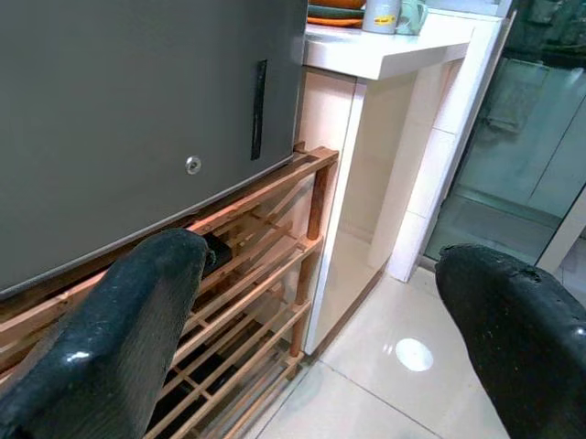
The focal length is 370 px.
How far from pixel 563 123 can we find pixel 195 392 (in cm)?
112.2

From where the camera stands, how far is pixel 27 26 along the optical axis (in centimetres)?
22.6

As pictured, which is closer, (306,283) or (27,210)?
(27,210)

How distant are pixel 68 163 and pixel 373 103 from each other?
456mm

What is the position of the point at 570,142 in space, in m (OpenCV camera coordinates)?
(0.764, -0.196, 1.007)

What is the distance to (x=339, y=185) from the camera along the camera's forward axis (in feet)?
2.139

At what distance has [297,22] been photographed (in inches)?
17.11

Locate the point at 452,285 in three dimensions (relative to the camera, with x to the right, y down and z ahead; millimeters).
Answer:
(41, 18, 93)

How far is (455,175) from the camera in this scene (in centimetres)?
119.9

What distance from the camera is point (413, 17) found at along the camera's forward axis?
874mm

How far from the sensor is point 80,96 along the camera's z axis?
0.263 m

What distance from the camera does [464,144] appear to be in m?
1.026

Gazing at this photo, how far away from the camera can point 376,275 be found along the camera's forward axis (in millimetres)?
1239

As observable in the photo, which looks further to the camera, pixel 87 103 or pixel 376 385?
pixel 376 385

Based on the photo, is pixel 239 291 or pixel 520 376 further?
pixel 239 291

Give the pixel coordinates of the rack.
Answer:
[257, 255]

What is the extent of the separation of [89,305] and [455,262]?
0.080 meters

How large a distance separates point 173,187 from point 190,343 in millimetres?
228
